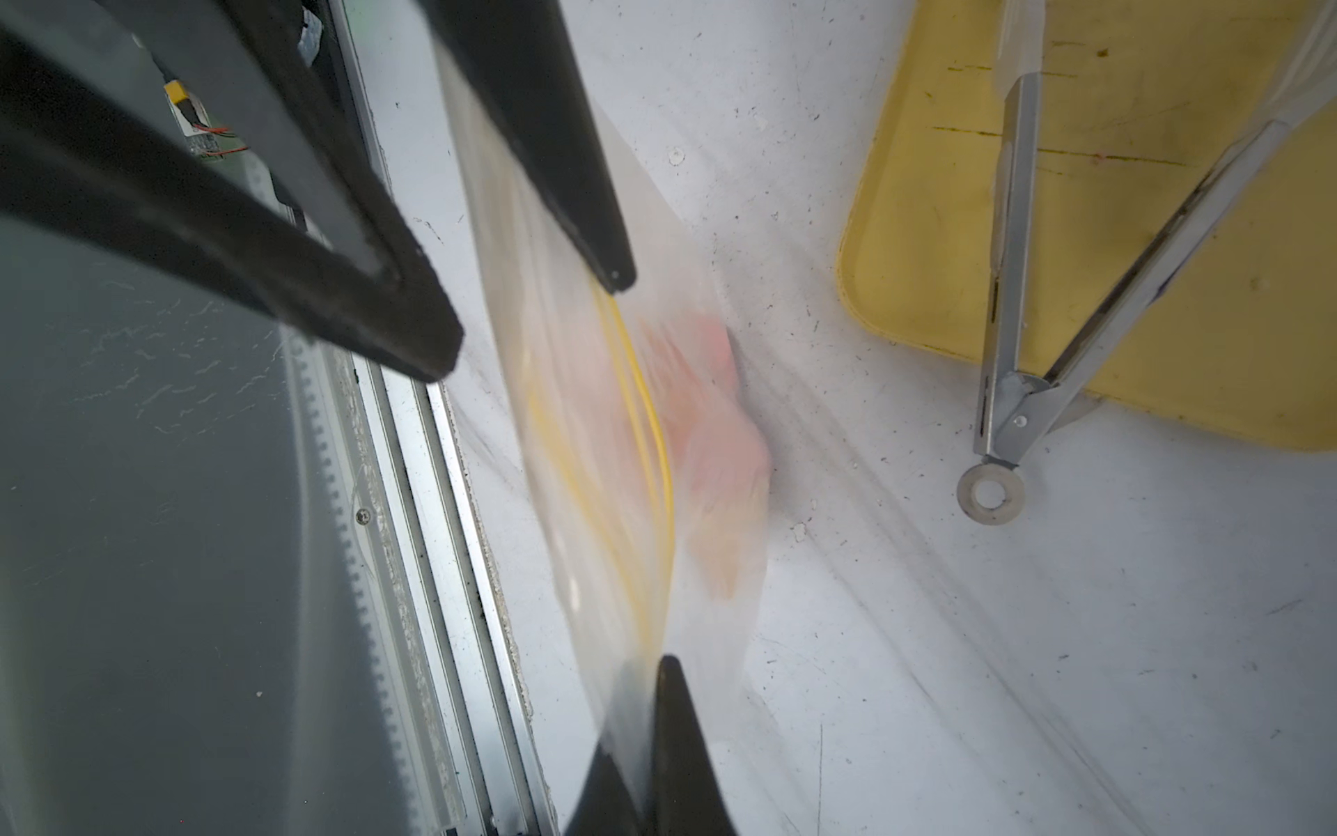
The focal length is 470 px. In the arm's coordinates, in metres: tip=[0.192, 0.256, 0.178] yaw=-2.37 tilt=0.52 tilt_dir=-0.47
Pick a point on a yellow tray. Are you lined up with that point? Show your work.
Yellow tray: pixel (1158, 71)
Going straight down, the gripper lands at: (706, 525)
Error right in the picture ≈ 0.198 m
Error up in the picture ≈ 0.195 m
Picture right, in the arm's axes = (cos(yaw), sin(yaw)) = (cos(-2.37), sin(-2.37)) = (-0.717, -0.697)
Picture up, in the arm's axes = (-sin(yaw), cos(yaw)) = (0.697, -0.717)
Move = error right * picture right + error up * picture up = 0.198 * (-0.717, -0.697) + 0.195 * (0.697, -0.717) = (-0.006, -0.278) m
Target = tip + move = (0.192, 0.256) + (-0.006, -0.278) = (0.186, -0.022) m
Distance to move = sqrt((-0.006)^2 + (-0.278)^2) = 0.278 m
Lined up (within 0.02 m)? 0.278 >= 0.02, so no
